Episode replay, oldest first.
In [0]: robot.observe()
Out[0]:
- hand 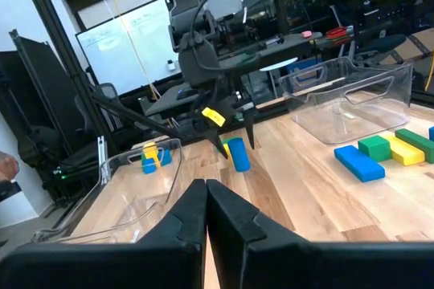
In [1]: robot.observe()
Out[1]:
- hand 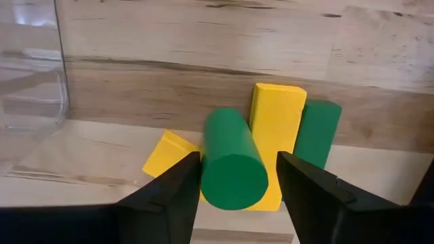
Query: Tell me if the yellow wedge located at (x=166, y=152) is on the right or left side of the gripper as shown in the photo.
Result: left
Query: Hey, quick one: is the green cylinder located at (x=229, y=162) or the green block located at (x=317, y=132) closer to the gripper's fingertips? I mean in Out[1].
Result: the green cylinder
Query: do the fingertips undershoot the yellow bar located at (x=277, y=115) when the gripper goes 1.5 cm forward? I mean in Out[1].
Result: yes
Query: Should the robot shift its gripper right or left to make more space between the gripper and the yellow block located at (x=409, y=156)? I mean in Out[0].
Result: left
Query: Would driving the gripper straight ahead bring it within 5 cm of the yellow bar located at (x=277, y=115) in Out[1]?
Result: yes
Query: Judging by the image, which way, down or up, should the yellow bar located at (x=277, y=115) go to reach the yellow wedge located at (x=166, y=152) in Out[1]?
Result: down
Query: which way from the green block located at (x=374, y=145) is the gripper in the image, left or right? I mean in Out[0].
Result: left
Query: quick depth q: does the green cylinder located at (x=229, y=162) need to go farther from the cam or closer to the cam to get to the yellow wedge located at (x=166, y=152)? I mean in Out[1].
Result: farther
